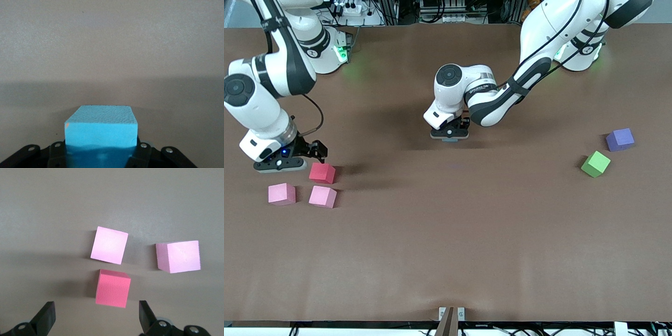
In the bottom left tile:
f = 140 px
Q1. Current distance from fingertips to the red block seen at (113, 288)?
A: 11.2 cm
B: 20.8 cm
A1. A

